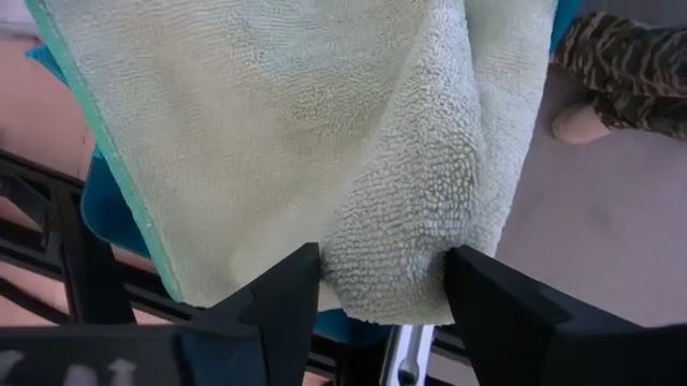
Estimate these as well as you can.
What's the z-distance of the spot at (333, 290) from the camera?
Around 106mm.
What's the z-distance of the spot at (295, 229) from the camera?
Around 136mm.
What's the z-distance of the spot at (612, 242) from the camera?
Around 1149mm.
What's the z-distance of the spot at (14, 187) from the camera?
Around 234mm.
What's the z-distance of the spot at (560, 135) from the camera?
Around 1063mm.
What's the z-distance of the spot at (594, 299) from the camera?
Around 1215mm.
